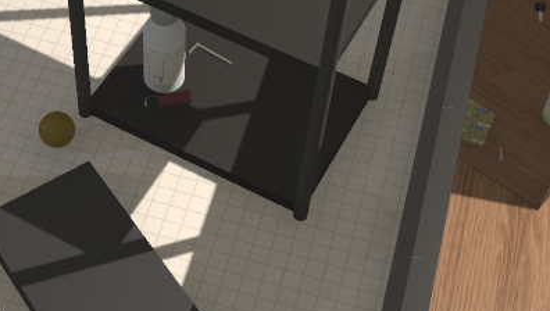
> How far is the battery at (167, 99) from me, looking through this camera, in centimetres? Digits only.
122.6
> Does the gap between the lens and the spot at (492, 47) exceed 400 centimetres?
No
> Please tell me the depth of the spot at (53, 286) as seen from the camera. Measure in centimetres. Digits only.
108.7
